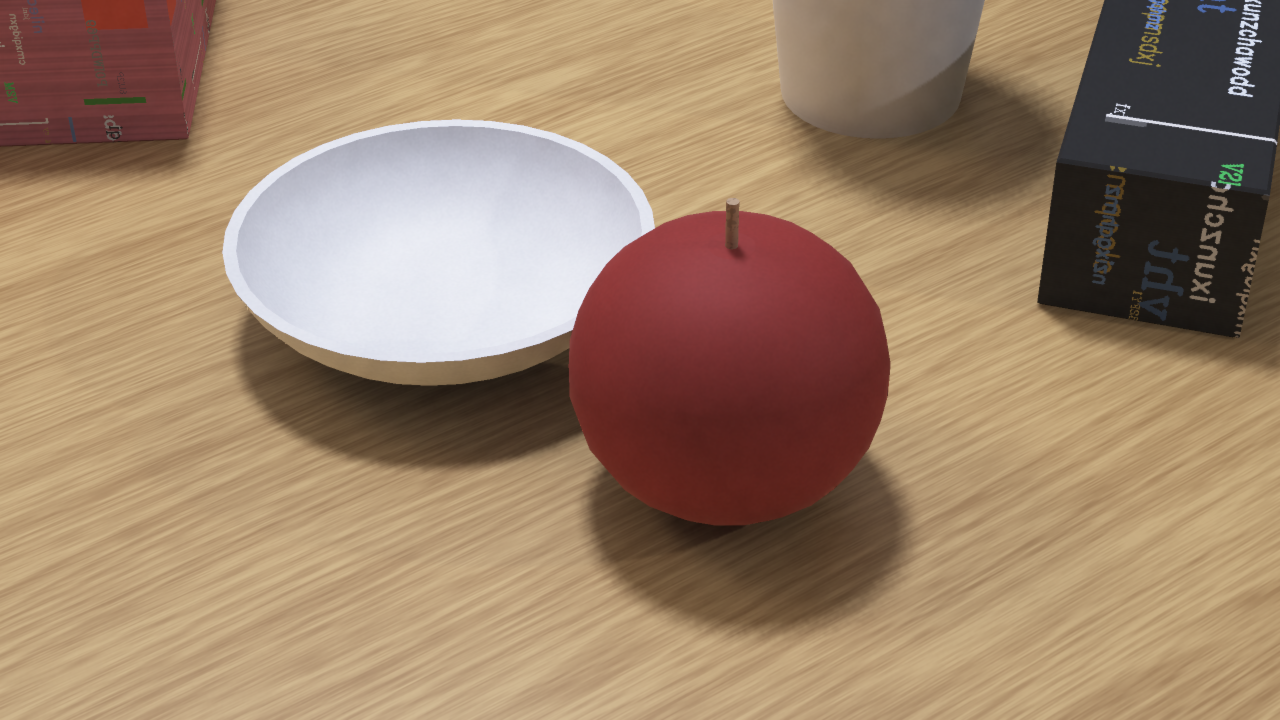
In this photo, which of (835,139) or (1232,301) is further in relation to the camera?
(835,139)

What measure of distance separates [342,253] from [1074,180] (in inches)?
6.73

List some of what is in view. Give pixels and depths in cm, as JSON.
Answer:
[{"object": "bowl", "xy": [432, 248], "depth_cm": 49.9}]

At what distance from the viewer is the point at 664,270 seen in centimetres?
39.9

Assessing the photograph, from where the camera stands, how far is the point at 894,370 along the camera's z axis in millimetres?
467

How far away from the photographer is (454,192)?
20.05 inches

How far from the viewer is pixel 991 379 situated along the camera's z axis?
0.465 metres

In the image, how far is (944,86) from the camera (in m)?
0.541

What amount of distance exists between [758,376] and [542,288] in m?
0.110

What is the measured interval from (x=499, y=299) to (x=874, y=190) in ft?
0.345

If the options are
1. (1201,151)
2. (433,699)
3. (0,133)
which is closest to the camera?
(433,699)

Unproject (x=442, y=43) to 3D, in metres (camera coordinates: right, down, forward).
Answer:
(-0.056, -0.089, 0.587)

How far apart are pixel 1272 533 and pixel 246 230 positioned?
0.234 m

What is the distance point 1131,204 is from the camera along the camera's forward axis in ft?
1.519

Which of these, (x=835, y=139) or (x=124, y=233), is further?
(x=835, y=139)

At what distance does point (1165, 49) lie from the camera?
50.1 centimetres

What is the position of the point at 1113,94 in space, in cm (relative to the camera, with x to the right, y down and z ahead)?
(11.0, -6.2, 48.4)

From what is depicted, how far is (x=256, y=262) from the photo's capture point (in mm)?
475
